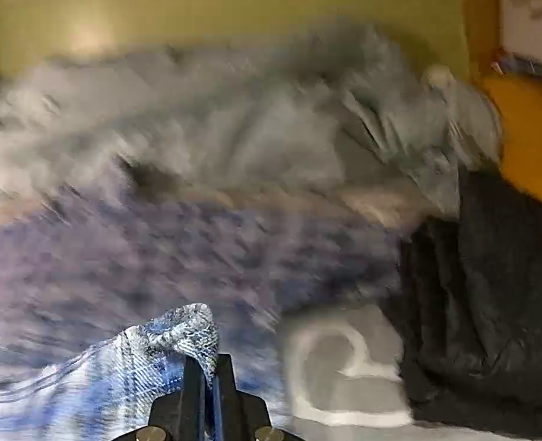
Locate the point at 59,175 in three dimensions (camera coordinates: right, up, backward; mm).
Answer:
(-413, 101, -636)

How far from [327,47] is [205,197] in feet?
1.488

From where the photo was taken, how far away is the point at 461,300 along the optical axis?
0.786 ft

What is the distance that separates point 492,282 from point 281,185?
45.0 cm

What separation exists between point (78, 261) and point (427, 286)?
0.435 meters

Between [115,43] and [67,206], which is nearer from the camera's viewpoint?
[67,206]

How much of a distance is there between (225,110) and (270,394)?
1.733 ft

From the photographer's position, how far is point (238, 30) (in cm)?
91.3

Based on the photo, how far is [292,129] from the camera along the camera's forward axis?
0.638 metres

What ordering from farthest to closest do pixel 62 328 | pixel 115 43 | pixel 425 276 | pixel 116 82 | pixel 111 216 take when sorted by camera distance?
pixel 115 43 > pixel 116 82 > pixel 111 216 > pixel 62 328 > pixel 425 276

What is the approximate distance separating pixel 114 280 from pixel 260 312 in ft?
0.632

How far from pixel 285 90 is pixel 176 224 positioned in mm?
335

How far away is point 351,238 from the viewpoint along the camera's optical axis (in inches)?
19.92

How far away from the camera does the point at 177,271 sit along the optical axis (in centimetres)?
43.7

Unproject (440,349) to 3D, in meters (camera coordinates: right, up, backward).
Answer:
(0.121, -0.083, -0.223)

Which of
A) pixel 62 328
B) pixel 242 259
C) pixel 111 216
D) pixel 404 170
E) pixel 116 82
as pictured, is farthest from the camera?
pixel 404 170

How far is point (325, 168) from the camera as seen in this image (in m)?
0.655

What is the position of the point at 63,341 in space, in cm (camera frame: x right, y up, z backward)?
(-20.9, -12.1, -31.3)

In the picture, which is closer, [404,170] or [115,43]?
[404,170]

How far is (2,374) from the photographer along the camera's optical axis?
0.875 ft

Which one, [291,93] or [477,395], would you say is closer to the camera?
[477,395]

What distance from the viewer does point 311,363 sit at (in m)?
0.310

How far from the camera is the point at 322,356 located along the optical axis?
1.041 feet
